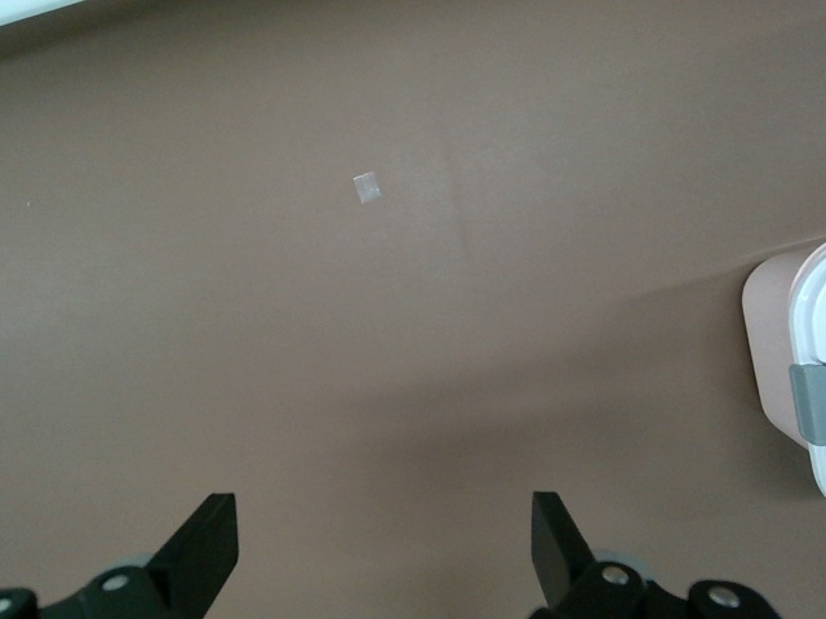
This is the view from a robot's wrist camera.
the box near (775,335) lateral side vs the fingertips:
Right.
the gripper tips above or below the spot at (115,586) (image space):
Above.
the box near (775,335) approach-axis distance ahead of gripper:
10.4 in.
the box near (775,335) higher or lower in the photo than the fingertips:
Higher.
